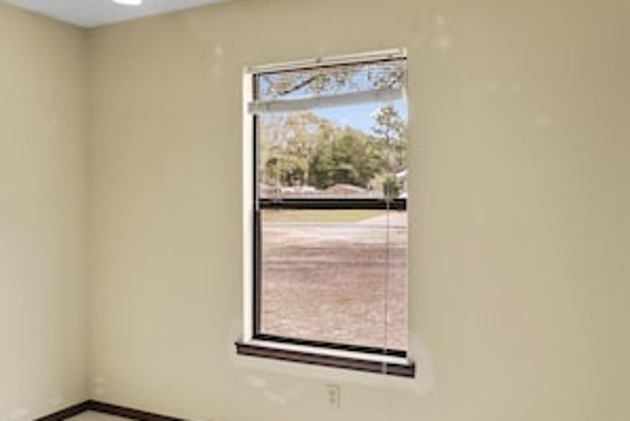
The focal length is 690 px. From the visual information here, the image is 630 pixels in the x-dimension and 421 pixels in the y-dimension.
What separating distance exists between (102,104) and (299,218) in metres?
1.46

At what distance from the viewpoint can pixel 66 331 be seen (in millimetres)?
3979

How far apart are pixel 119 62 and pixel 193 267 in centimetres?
134

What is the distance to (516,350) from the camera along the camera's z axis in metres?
3.24

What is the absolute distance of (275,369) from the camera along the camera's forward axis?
3665 millimetres

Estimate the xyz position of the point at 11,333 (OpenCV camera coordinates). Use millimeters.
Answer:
(-1684, 683, 3562)

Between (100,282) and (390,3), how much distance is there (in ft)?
7.60

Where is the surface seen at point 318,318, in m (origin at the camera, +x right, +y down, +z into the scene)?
(0.00, 0.58, 3.72)

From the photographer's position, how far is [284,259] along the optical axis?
12.5 ft

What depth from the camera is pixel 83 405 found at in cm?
409

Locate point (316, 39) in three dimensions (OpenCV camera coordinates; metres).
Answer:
(-0.01, -0.87, 3.60)

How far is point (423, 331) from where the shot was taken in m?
3.38

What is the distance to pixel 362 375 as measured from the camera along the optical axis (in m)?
3.48

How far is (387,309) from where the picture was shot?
3.55 m

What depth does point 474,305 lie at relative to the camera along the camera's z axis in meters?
3.31

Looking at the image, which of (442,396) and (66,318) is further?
(66,318)

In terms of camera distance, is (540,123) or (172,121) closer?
(540,123)

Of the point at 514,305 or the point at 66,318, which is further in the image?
the point at 66,318

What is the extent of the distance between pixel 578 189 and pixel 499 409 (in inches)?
40.1

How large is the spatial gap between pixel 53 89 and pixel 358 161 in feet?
6.02

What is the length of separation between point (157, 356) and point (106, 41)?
1951 mm
